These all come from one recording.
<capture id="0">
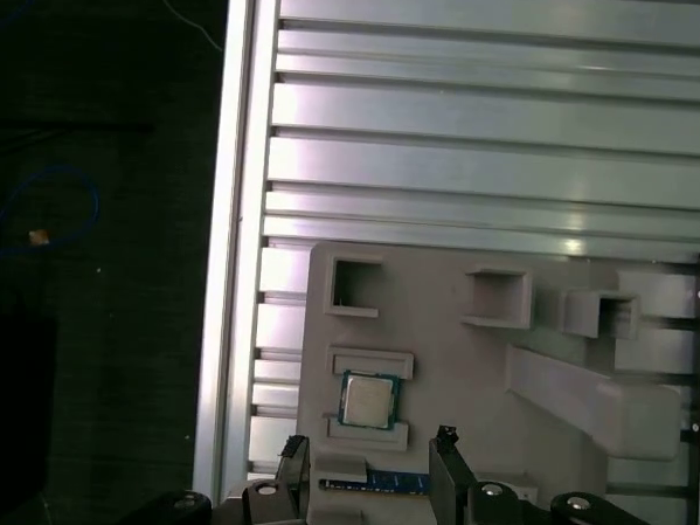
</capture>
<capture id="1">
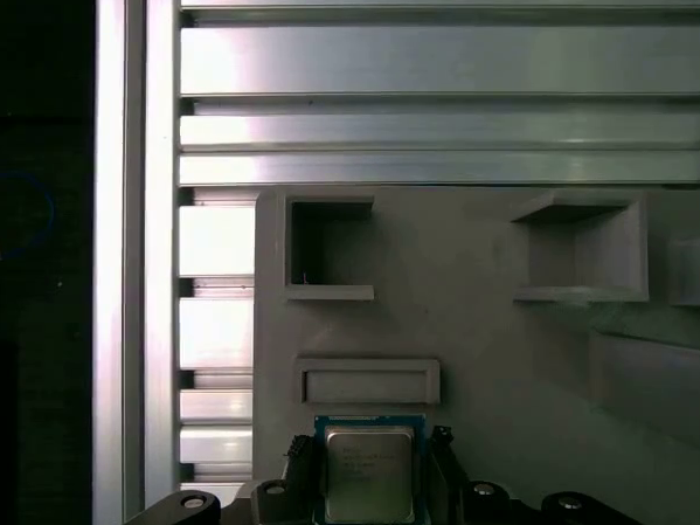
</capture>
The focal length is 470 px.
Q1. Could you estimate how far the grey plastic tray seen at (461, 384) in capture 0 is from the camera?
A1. 321 mm or so.

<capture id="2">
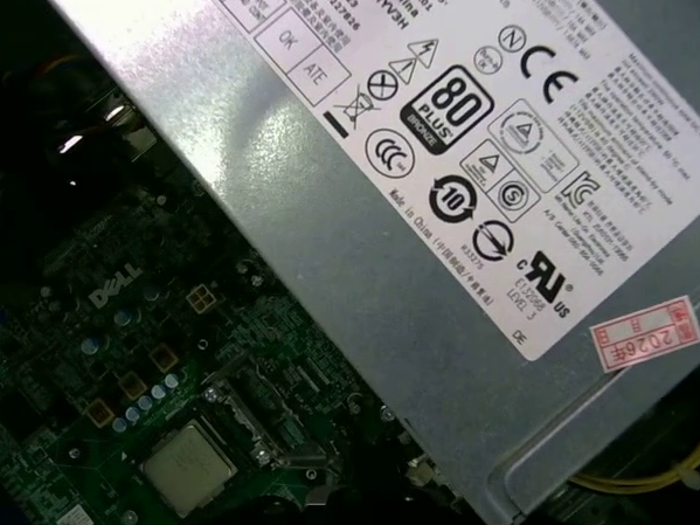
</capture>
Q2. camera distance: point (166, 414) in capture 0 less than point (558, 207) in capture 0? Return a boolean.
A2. false

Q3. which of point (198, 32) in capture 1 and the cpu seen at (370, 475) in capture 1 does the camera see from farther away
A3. Probably point (198, 32) in capture 1.

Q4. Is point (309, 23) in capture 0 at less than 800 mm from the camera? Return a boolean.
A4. true

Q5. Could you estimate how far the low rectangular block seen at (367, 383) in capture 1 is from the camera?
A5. Estimated at 184 mm.

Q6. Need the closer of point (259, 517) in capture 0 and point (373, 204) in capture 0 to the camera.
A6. Point (259, 517) in capture 0.

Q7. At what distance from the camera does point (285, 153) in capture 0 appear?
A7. About 335 mm.

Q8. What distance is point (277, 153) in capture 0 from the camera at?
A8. Roughly 336 mm from the viewpoint.

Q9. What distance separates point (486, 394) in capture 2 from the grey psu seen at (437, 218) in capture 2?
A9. approx 26 mm

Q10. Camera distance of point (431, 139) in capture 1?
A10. It's 208 mm away.

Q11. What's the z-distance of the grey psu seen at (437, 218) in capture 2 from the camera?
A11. Looks like 67 mm.

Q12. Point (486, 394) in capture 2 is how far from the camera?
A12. It's roughly 65 mm from the lens.

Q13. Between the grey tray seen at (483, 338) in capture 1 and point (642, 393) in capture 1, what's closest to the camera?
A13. Point (642, 393) in capture 1 is nearer.

